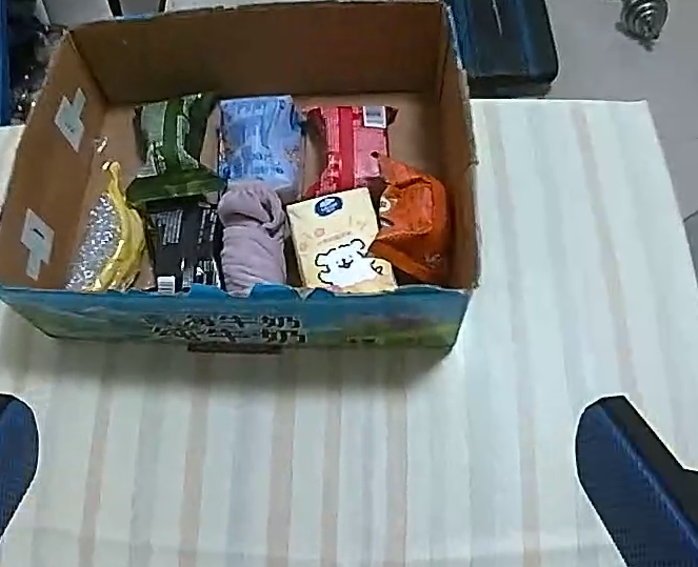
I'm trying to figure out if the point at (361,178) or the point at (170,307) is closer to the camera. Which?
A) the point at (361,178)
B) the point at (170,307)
B
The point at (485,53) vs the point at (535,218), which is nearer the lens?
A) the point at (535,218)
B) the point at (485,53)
A
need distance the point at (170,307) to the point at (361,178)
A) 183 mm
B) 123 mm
A
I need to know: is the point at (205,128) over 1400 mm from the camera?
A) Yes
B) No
B
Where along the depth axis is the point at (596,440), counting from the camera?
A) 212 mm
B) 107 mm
B
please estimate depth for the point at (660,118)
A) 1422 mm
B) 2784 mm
A
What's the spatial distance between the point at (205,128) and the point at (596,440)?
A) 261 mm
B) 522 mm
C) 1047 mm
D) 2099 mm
B
